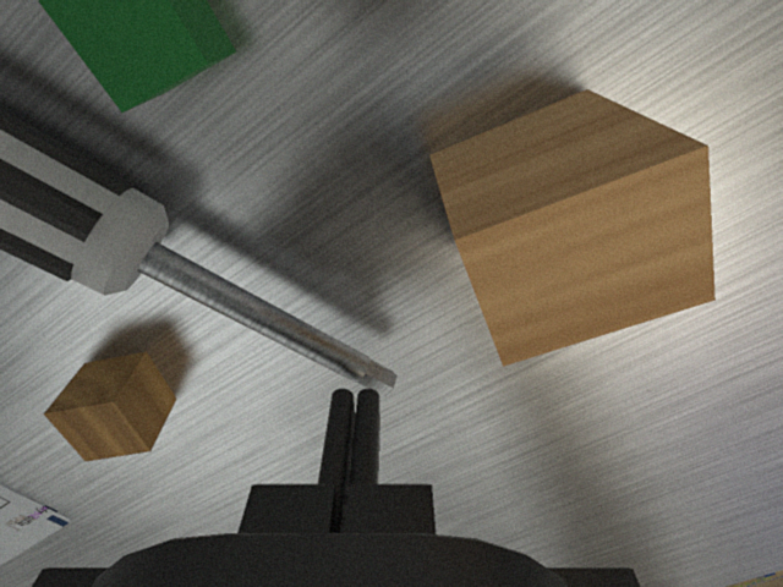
> For alignment with the cube located at x=141, y=43, how much vertical motion in the tool frame does the gripper need?
Up: 8.7 cm.
> For alignment with the screwdriver located at x=119, y=241, how much vertical motion in the tool frame does the gripper need?
Up: 5.0 cm.
> For alignment with the block located at x=579, y=223, how much vertical motion in the tool frame does the gripper need?
Up: 6.3 cm.
> For alignment with the surface at x=770, y=325, how much vertical motion in the tool frame does the gripper need?
Up: 0.9 cm.
> For alignment with the surface at x=71, y=510, how much vertical motion in the tool frame does the gripper need?
Down: 8.2 cm.
> For alignment with the surface at x=622, y=472, how much vertical motion in the tool frame does the gripper need?
Down: 6.2 cm.
> Is the arm lined up on the block located at x=113, y=407, give or take 5 cm? Return a boolean.
False
